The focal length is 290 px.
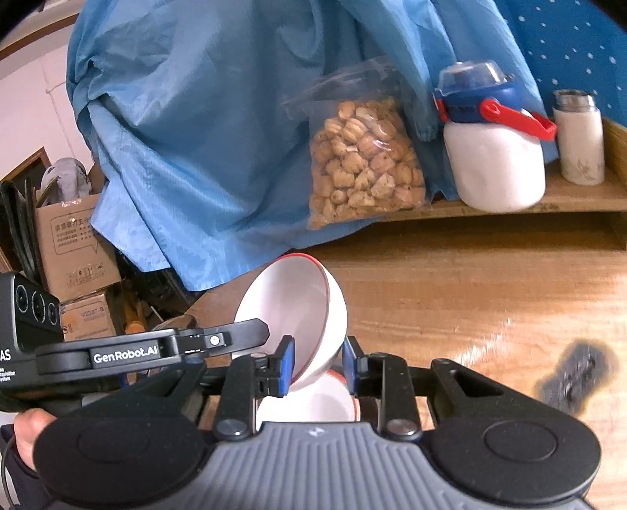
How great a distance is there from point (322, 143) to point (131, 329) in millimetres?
482

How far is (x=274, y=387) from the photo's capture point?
9.5 cm

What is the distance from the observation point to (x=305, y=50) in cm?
31.7

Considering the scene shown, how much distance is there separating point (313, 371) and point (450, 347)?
17.2cm

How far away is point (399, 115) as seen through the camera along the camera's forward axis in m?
0.322

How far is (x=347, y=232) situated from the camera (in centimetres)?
40.1

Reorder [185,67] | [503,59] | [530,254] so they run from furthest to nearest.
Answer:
[185,67] > [530,254] > [503,59]

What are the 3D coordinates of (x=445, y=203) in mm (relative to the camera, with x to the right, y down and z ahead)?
(156, -84, 323)

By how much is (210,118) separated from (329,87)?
19.9 cm

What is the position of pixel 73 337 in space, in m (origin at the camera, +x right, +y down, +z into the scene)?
(-0.492, 0.132, 0.420)

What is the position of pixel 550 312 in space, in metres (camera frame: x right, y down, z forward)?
(0.221, 0.038, 0.209)

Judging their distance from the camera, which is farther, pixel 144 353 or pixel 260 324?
pixel 260 324

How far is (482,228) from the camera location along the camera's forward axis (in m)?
0.361

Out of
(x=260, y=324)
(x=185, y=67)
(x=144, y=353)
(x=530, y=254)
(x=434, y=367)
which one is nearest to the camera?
(x=434, y=367)

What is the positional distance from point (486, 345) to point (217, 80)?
46.4cm

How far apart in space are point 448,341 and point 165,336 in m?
0.233

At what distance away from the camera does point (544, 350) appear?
0.605 ft

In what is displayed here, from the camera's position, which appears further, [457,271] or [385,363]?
[457,271]

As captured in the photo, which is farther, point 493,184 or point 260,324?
point 493,184

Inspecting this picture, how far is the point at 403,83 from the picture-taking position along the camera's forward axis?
0.979 ft

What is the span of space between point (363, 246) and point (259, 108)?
271mm

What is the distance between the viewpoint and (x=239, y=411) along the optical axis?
6.1 centimetres

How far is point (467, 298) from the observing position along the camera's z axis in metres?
0.277
